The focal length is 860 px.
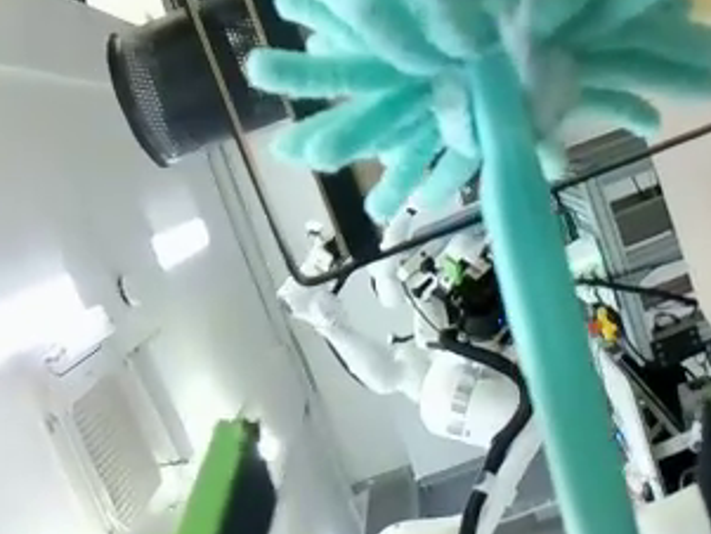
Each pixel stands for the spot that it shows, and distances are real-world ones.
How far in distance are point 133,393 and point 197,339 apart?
3.356 ft

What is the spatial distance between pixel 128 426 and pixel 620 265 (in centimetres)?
205.7

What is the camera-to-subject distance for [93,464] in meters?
2.915

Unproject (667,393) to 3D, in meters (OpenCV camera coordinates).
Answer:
(0.934, 0.395, 2.431)

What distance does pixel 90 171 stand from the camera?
383.9 centimetres

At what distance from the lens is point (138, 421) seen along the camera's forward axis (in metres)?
3.396

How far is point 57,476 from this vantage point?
2.661 metres

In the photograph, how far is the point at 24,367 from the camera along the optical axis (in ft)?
8.961

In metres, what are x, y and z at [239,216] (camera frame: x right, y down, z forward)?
(-0.828, -0.355, 6.010)

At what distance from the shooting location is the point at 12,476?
2421mm

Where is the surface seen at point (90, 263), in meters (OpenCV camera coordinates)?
(-1.135, -0.003, 3.524)

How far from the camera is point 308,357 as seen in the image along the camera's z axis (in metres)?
6.158

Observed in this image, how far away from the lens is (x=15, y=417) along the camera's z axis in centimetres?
256.2

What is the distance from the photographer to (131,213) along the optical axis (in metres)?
4.171
